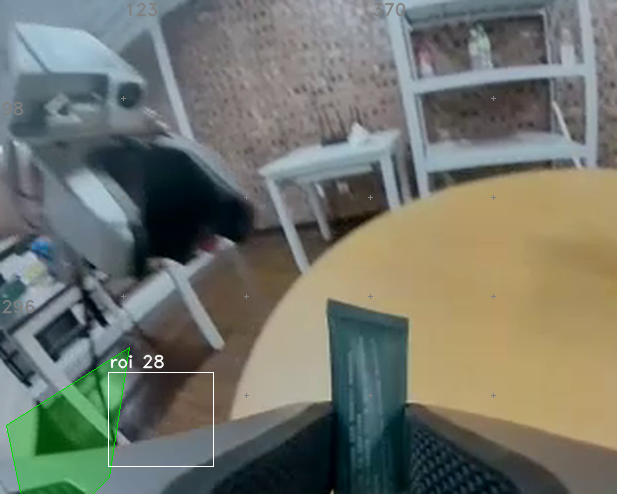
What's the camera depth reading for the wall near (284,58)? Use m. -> 2.23 metres.
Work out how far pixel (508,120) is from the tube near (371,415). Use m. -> 2.32 metres.
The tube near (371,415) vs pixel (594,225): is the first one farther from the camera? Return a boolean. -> False
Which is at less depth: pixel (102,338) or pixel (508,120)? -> Pixel (508,120).
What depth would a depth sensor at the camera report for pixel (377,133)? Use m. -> 1.98 metres.
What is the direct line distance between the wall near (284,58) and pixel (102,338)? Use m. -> 2.61 metres.
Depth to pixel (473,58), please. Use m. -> 1.29 metres.
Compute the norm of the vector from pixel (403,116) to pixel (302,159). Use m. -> 0.84 metres.
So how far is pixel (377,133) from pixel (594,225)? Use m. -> 1.81 metres.
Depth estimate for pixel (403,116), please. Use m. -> 2.03 metres.
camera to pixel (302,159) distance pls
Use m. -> 1.90 metres.
